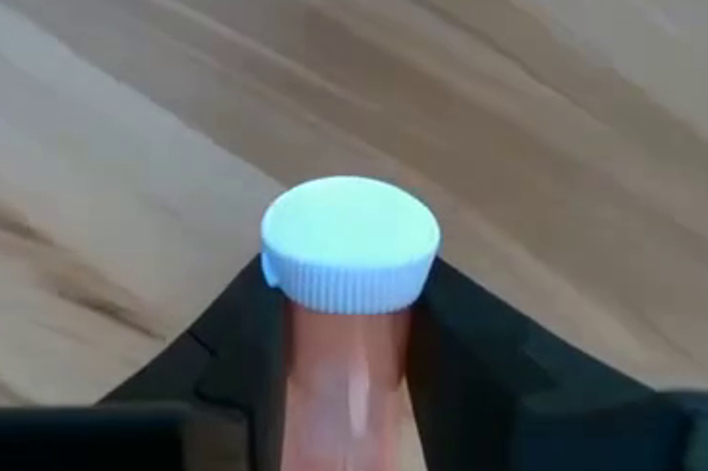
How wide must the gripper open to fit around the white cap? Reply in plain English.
I'd say 2.5 centimetres.
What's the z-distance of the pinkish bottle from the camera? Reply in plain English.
The pinkish bottle sits about 9.2 centimetres away.
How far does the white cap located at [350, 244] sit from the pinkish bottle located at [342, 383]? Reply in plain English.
Roughly 2.1 centimetres in a straight line.
